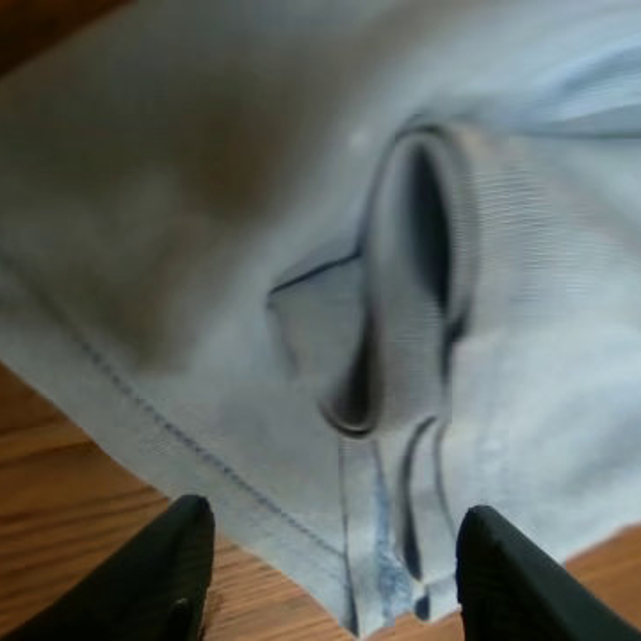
sideways and up-down end effector shift to the light blue garment at (415,259) - Right 0.015 m, up 0.035 m
estimated depth of the light blue garment at (415,259) - 0.109 m
